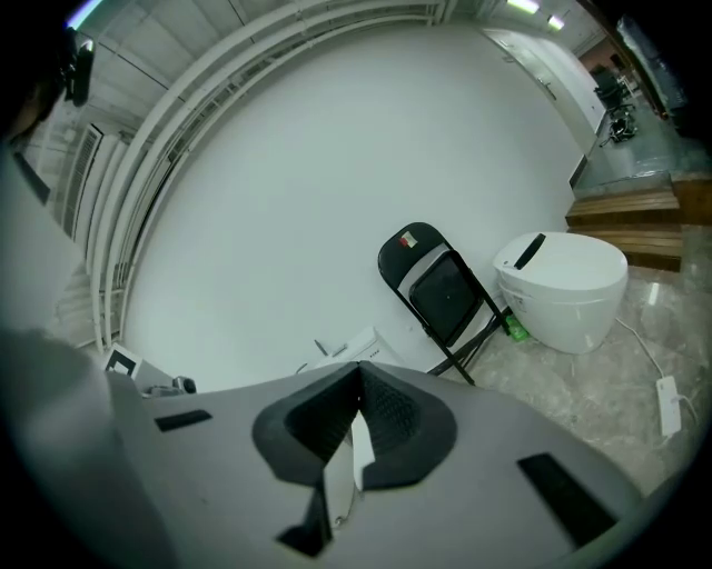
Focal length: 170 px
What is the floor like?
It is a grey, shiny floor with a marbled look.
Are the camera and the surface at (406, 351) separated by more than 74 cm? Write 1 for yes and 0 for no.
1
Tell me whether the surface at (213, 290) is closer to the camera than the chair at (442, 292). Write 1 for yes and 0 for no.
0
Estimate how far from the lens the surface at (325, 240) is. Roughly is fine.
95 cm
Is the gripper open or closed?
It looks closed or nearly closed.
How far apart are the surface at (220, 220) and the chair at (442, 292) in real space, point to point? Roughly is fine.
149 cm
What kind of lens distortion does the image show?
It has a strong fisheye distortion with dark, rounded corners.
